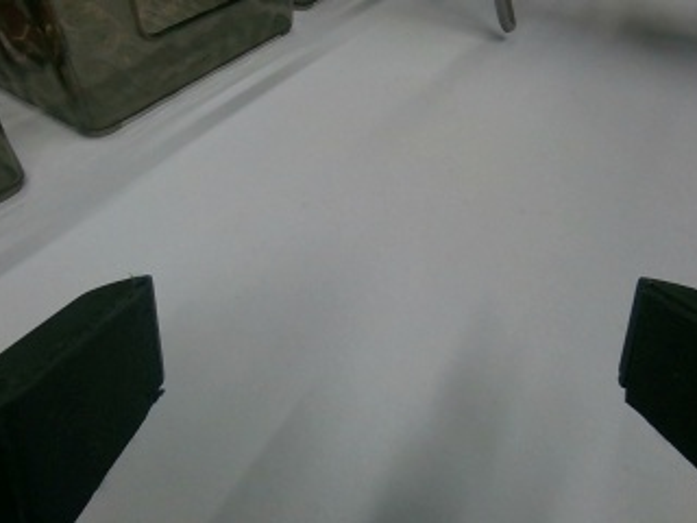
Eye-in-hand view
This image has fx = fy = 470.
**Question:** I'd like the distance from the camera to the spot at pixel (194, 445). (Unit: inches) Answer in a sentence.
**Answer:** The estimated depth of the spot at pixel (194, 445) from the camera is 5 inches.

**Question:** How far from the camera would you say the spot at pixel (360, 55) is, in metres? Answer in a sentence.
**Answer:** The spot at pixel (360, 55) lies at roughly 0.28 metres from the camera.

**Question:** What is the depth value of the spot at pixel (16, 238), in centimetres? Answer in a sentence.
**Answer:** The estimated depth of the spot at pixel (16, 238) from the camera is 16 centimetres.

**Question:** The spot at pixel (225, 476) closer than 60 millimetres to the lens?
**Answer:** no

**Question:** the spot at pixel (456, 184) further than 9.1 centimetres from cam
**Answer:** yes

